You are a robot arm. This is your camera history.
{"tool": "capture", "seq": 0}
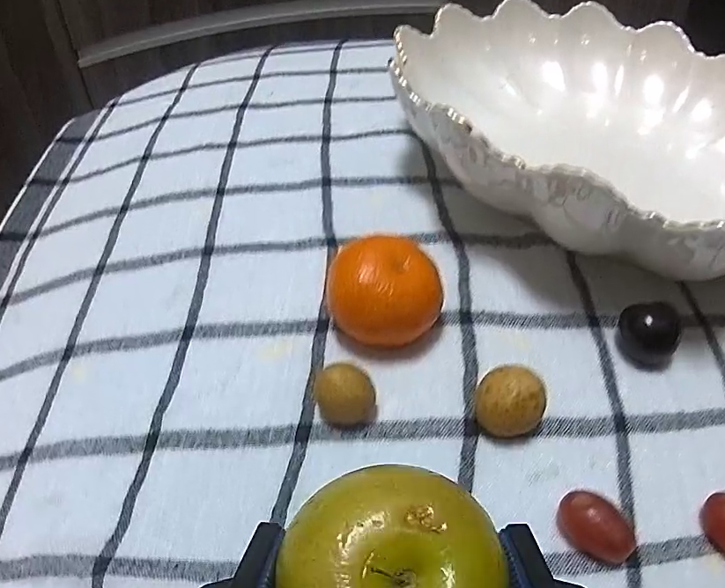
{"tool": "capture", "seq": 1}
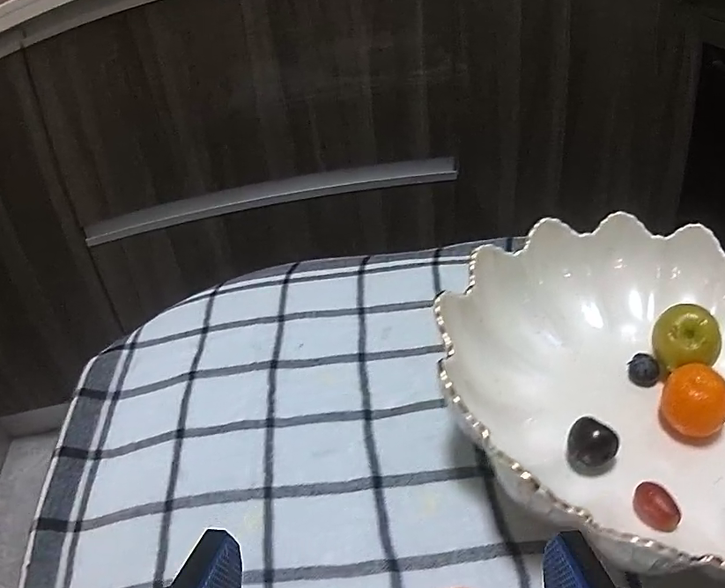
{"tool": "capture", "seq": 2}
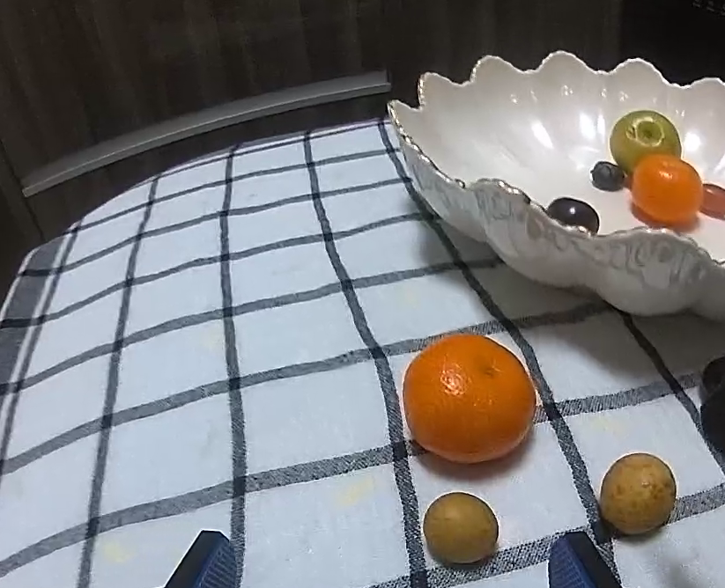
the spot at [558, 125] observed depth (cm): 36.6
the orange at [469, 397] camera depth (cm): 16.7
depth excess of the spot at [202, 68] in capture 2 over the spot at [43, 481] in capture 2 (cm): 52.3
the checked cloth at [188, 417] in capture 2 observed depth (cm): 21.3
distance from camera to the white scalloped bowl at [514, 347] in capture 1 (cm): 33.9
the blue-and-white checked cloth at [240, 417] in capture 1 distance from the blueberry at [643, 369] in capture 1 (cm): 25.9
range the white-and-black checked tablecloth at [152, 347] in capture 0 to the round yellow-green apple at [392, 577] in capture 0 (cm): 17.7
